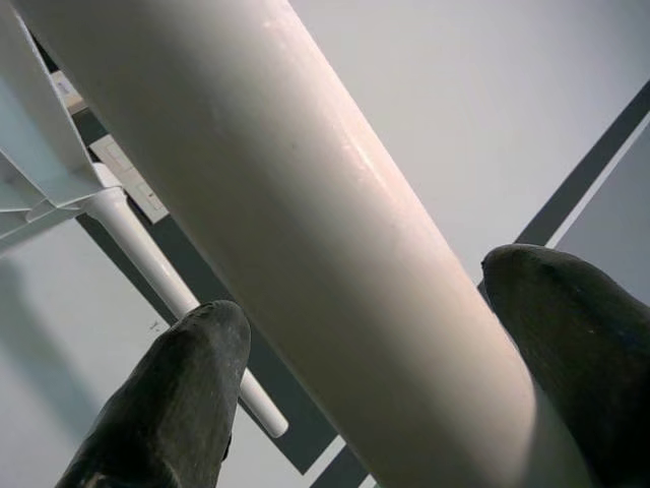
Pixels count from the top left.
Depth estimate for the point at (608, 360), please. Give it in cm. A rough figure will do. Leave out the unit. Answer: 6
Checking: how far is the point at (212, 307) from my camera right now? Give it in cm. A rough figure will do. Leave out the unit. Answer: 9
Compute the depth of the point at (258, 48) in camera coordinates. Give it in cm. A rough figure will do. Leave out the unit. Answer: 6
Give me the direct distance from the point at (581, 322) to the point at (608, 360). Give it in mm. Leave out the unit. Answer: 6
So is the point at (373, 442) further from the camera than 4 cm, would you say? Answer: yes
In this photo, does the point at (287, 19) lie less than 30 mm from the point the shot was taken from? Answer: no
